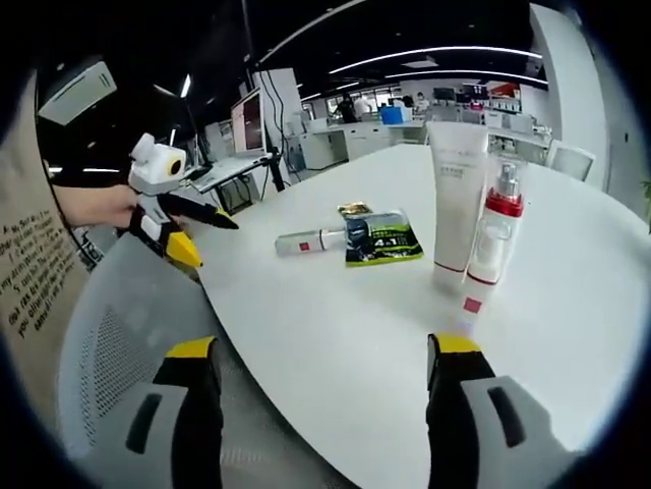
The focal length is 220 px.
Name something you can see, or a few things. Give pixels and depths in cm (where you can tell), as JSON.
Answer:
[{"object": "grey mesh chair", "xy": [122, 336]}, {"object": "tube", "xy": [457, 204], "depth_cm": 17.4}]

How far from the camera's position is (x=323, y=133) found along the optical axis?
3.350 metres

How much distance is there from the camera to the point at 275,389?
172 mm

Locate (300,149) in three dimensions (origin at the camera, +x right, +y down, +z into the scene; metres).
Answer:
(-0.422, -1.774, 3.698)

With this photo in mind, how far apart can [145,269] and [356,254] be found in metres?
0.328

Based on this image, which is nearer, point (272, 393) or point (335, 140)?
point (272, 393)

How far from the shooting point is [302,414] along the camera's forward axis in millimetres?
147

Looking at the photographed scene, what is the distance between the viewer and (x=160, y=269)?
0.271 meters

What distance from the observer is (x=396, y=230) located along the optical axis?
0.354 metres

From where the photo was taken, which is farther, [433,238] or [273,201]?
[273,201]

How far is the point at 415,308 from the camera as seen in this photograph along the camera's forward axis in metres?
0.221

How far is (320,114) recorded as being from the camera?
192.72 inches

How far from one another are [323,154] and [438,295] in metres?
3.744

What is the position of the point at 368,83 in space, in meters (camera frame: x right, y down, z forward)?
(1.182, -4.196, 4.312)

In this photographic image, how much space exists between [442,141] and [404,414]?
0.243 meters

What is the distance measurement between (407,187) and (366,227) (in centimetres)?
22.6

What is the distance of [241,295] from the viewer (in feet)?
1.003

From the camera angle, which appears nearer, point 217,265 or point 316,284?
point 316,284
